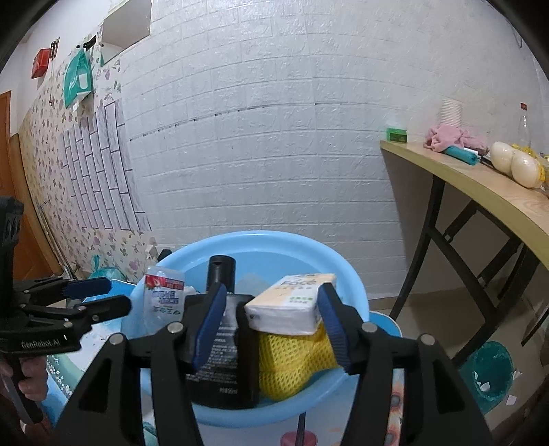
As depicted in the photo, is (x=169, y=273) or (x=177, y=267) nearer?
(x=169, y=273)

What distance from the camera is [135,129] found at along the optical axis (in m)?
0.599

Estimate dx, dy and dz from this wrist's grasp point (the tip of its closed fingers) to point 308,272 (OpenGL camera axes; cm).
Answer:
(4.6, -1.7, -13.8)

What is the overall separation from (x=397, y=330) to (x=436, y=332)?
0.759 meters

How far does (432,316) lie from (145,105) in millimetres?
1473

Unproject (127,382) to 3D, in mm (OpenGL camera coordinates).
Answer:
(-49, -51, -44)

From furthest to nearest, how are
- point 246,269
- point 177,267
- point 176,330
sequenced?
point 246,269 → point 177,267 → point 176,330

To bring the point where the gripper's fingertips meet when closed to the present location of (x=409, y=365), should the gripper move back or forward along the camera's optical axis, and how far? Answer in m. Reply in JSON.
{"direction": "back", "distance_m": 0.073}

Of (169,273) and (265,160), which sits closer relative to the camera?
(169,273)

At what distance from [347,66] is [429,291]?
99.7cm

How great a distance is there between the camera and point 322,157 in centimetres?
58.8

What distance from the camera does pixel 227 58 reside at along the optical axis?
46.1 cm

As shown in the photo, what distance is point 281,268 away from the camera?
0.957 ft

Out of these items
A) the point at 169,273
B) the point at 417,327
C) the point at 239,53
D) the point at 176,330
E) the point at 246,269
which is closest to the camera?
the point at 176,330

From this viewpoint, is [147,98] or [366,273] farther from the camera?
[366,273]

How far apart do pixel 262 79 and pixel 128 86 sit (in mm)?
525

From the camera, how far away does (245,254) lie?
0.306m

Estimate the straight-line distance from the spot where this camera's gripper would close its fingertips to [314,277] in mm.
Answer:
35

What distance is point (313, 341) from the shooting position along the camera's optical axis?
13.4 cm

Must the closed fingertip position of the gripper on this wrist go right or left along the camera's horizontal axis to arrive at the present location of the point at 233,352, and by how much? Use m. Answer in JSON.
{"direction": "left", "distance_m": 0.027}

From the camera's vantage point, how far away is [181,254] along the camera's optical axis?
10.82 inches

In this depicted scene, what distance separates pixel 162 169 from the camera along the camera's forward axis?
2.209ft

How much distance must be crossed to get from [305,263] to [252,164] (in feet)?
1.476

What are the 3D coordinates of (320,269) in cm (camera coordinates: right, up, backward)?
(6.0, -4.6, -25.3)

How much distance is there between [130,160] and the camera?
0.666 meters

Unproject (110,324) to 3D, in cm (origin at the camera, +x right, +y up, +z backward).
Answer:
(-28.2, -16.3, -26.0)

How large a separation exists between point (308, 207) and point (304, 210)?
1.7 centimetres
